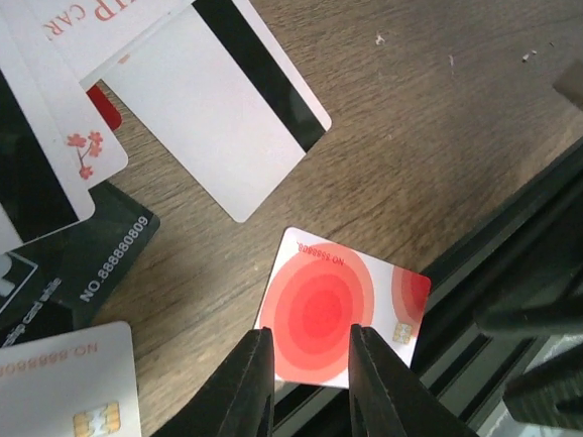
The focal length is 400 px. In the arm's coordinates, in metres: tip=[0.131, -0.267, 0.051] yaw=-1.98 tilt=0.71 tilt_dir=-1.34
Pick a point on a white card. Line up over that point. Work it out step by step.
White card: at (239, 125)
Where the gripper would land: (235, 307)
Offset right in the image: about 0.002 m
Offset up in the image: about 0.061 m
Image right, in the arm's axes = (cos(yaw), sin(yaw)) = (cos(-1.98), sin(-1.98)) = (-0.398, -0.917)
Image up, in the arm's axes = (-sin(yaw), cos(yaw)) = (0.917, -0.398)
Move = offset right * image right + offset up * image up = 0.002 * (-0.398, -0.917) + 0.061 * (0.917, -0.398) = (0.055, -0.026) m
New position = tip + move = (0.131, -0.267) + (0.055, -0.026) = (0.186, -0.293) m
Distance to move = sqrt(0.055^2 + (-0.026)^2) = 0.061 m
Already lined up (within 0.02 m)? 0.061 >= 0.02, so no
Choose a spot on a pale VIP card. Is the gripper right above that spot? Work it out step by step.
Pale VIP card: at (91, 7)
Where the gripper would land: (235, 307)
Offset right in the image: about -0.041 m
Offset up in the image: about 0.086 m
Image right, in the arm's axes = (cos(yaw), sin(yaw)) = (cos(-1.98), sin(-1.98)) = (-0.398, -0.917)
Image up, in the arm's axes = (-sin(yaw), cos(yaw)) = (0.917, -0.398)
Move = offset right * image right + offset up * image up = -0.041 * (-0.398, -0.917) + 0.086 * (0.917, -0.398) = (0.095, 0.003) m
New position = tip + move = (0.131, -0.267) + (0.095, 0.003) = (0.226, -0.264) m
Distance to move = sqrt(0.095^2 + 0.003^2) = 0.095 m
Lined up (within 0.02 m)? 0.095 >= 0.02, so no
